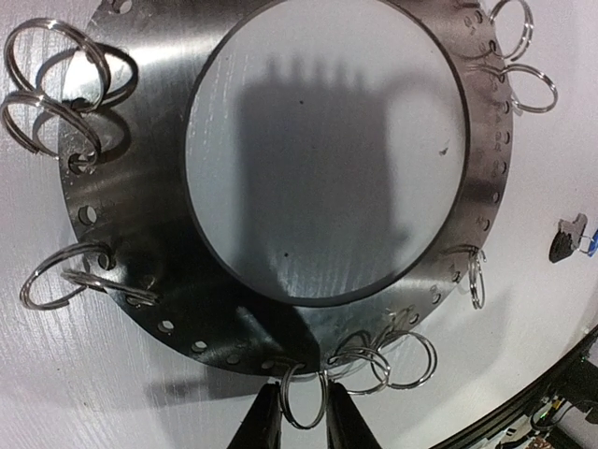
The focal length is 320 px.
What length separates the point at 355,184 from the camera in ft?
0.263

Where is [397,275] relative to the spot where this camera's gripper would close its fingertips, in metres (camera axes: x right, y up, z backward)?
(0.030, 0.039, -0.005)

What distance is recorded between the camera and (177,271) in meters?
0.070

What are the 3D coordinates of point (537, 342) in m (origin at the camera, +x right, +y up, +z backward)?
(0.197, -0.094, -0.195)

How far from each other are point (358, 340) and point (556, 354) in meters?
0.327

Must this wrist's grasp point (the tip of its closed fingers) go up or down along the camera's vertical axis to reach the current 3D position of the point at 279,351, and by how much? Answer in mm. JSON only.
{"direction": "up", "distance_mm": 17}

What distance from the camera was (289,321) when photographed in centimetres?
8.7

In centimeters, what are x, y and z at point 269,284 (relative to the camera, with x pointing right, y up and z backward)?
(-0.6, -1.5, -8.1)

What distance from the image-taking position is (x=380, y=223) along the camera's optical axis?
8.7 cm

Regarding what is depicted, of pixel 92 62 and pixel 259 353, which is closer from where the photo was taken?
pixel 92 62

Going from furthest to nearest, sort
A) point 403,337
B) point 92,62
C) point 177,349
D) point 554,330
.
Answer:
point 554,330
point 403,337
point 177,349
point 92,62

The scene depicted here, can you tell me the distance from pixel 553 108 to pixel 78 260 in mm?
184

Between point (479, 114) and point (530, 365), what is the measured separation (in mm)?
249

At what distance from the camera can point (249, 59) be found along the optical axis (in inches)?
2.38

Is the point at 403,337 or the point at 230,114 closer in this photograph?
the point at 230,114

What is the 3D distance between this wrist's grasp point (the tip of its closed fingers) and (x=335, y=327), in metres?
0.025

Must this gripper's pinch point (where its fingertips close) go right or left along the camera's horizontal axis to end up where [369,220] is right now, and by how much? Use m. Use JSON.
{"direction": "right", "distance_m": 0.018}

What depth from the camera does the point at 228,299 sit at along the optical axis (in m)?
0.078

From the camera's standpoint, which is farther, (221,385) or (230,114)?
(221,385)

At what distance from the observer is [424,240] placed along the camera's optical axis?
0.097 m

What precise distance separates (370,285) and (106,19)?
9.7 centimetres

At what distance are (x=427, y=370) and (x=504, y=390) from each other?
15.2cm

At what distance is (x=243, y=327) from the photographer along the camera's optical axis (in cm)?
8.2

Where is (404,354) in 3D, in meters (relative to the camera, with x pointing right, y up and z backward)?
(0.043, -0.050, -0.115)

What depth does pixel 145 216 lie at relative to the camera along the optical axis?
2.51 inches

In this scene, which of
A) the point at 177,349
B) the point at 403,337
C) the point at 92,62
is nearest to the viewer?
the point at 92,62
